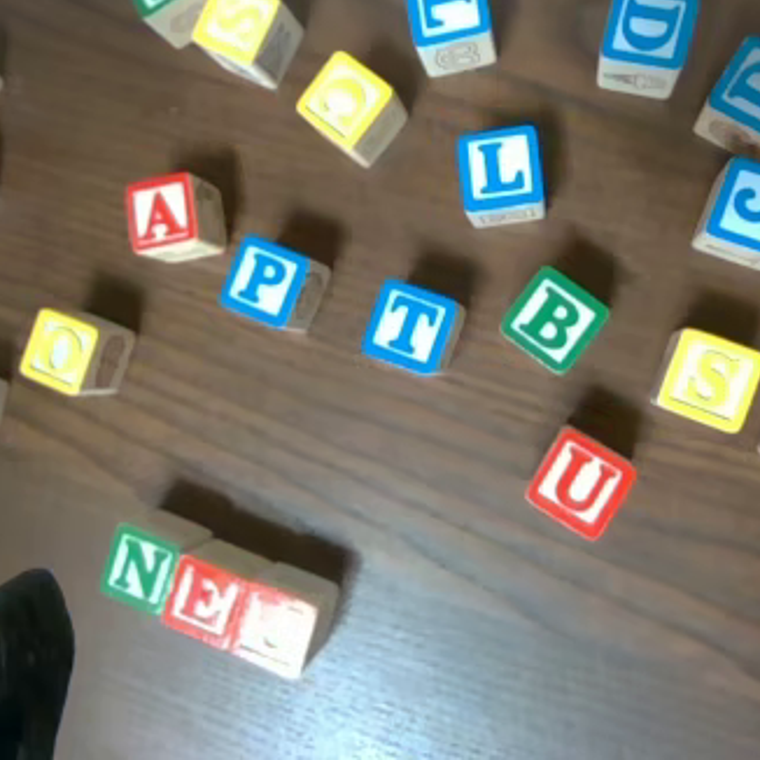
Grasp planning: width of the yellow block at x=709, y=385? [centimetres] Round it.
roughly 3 centimetres
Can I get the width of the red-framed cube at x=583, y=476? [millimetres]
I'd say 30 millimetres.
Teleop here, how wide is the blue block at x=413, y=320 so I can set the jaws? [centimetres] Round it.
Approximately 3 centimetres.
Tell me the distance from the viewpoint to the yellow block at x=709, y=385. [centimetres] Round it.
27 centimetres, roughly.
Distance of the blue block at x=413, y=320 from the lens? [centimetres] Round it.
Around 29 centimetres.
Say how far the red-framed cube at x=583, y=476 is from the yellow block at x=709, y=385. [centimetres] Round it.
Roughly 5 centimetres in a straight line.
